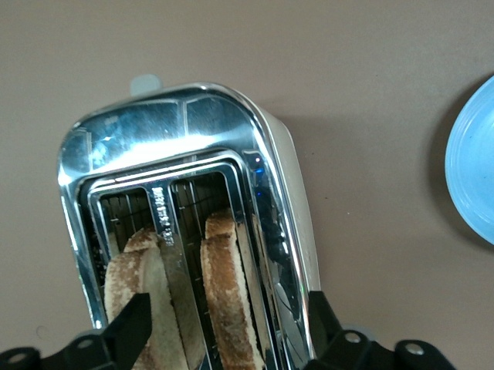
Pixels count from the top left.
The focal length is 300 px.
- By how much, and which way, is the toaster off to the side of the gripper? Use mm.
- For the toaster: 41 mm to the left.
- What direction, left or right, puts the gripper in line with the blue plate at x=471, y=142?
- Confirmed: right.
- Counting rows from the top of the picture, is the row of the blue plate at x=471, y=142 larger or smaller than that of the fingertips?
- The row number is smaller for the blue plate at x=471, y=142.
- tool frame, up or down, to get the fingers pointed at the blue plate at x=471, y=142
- Shift up.
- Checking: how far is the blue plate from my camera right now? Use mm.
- About 294 mm from the camera.
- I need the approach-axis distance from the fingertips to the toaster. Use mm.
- 22 mm forward.
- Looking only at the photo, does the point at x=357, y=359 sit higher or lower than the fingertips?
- The point at x=357, y=359 is lower in the photo.
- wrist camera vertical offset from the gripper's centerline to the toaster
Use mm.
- Should be 78 mm up.
